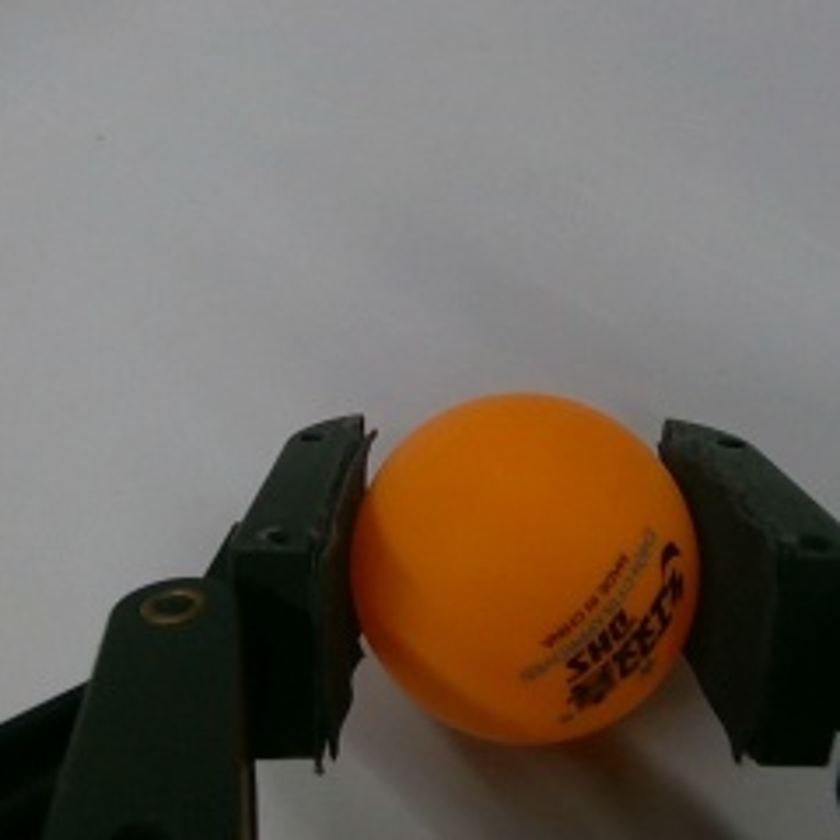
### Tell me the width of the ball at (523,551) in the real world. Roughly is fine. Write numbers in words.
Three centimetres

